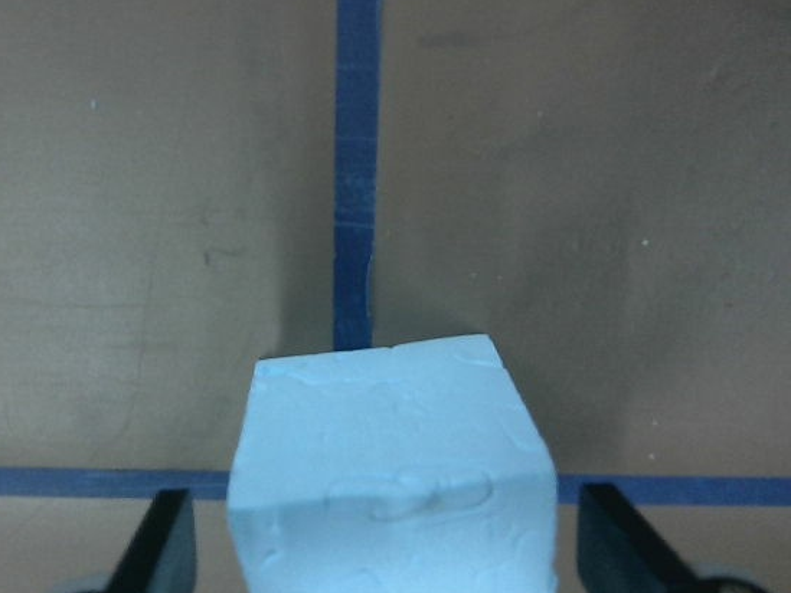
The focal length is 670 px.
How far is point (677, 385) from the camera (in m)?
0.176
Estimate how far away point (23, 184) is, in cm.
16.1
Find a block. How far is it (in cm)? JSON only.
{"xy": [395, 480], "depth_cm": 12.2}
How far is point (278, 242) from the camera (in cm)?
16.4
